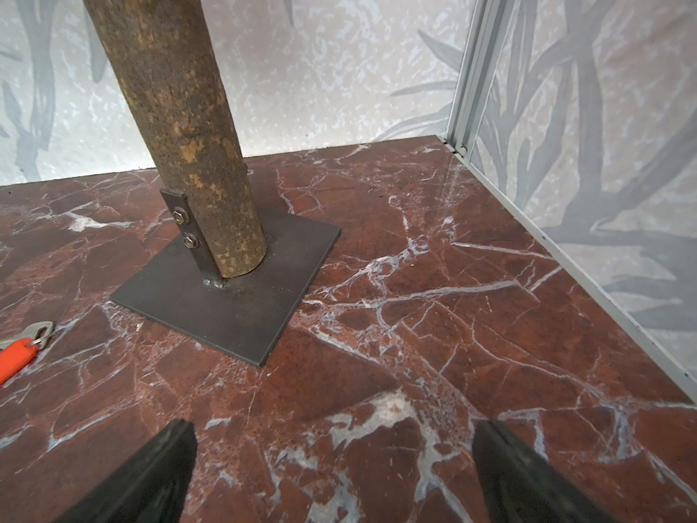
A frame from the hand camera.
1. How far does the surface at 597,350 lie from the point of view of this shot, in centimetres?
approximately 20.9 cm
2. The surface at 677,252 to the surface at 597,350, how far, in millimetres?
approximately 119 mm
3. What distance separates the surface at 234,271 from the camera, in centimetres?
approximately 23.1 cm
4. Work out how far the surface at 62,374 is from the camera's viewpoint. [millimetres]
approximately 185 mm
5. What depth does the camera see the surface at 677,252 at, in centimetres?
approximately 24.9 cm
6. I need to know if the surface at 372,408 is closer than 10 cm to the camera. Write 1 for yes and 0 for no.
0
